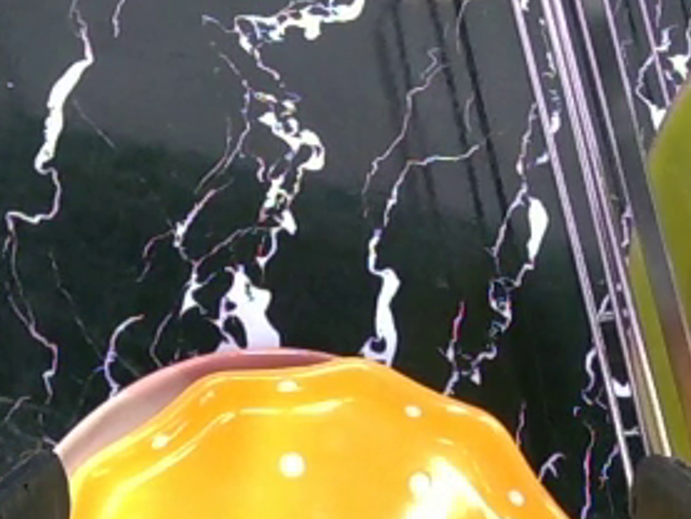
Q1. closer to camera: the spot at pixel (243, 353) or the spot at pixel (457, 73)?
A1. spot at pixel (243, 353)

Q2. What depth does the camera see the spot at pixel (28, 220) at? In inches, please.
A2. 14.6

Q3. I'd like the distance from the camera to the spot at pixel (200, 412). In inches, please.
A3. 12.6

Q4. i need the depth for the spot at pixel (512, 338)
In inches, please.
A4. 15.7

Q5. camera to the spot at pixel (557, 140) distance pls
In inches, please.
A5. 16.8

Q6. How far away does the spot at pixel (485, 245) sit from the point where this was shot? In inches, please.
A6. 16.0

